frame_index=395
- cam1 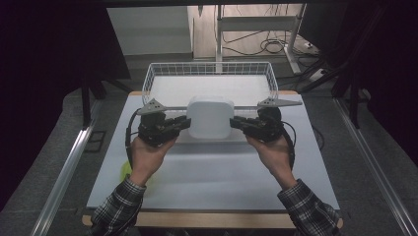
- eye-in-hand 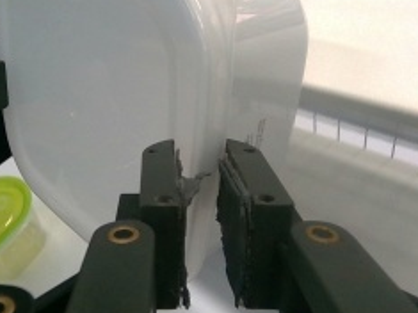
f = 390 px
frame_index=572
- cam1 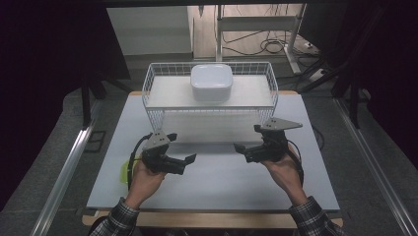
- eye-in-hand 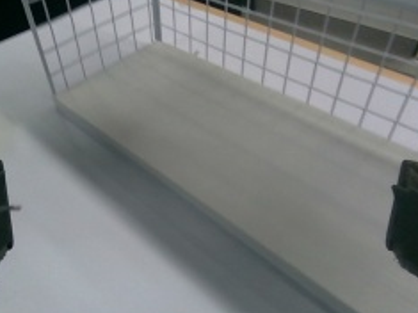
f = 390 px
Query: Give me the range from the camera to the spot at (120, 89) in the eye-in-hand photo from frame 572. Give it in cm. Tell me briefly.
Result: Around 39.4 centimeters.
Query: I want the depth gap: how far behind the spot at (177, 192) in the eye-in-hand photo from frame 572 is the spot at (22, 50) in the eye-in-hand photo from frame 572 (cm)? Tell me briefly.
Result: About 17.5 centimeters further away.
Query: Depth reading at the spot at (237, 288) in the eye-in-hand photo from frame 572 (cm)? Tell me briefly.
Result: Roughly 26.2 centimeters from the viewpoint.
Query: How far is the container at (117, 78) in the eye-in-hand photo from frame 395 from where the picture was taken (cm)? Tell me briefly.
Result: Maybe 13.4 centimeters.
